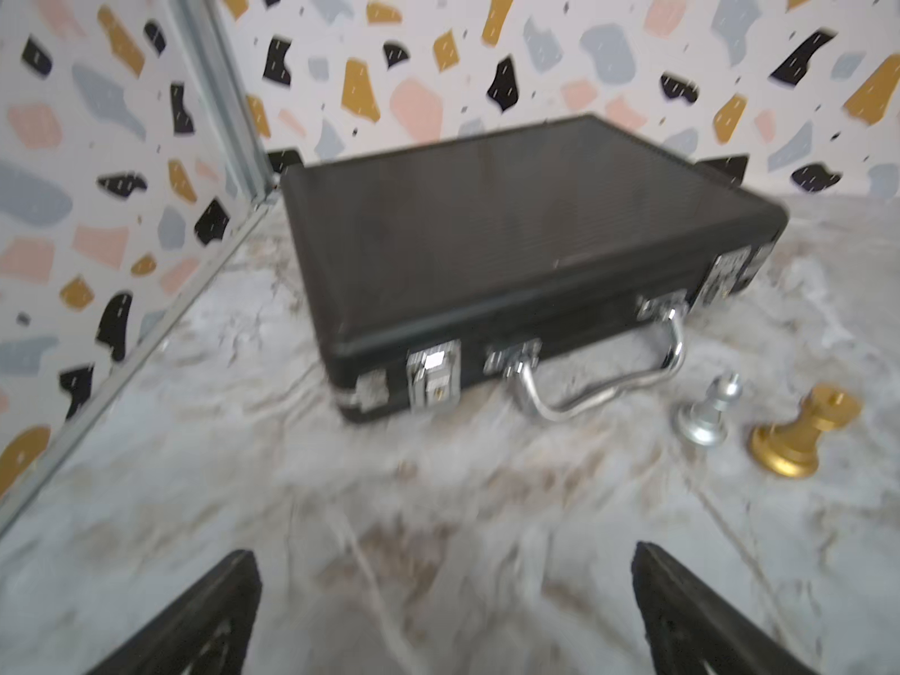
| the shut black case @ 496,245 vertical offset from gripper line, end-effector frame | 4.1 cm up |
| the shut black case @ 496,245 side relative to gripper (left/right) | right |
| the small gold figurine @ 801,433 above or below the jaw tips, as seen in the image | above |
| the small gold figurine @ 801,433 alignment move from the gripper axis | 17.0 cm to the right / 2.6 cm down |
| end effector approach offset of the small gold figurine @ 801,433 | 8.2 cm |
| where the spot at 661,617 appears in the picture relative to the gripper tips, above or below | below |
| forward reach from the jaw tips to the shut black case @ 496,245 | 15.2 cm |
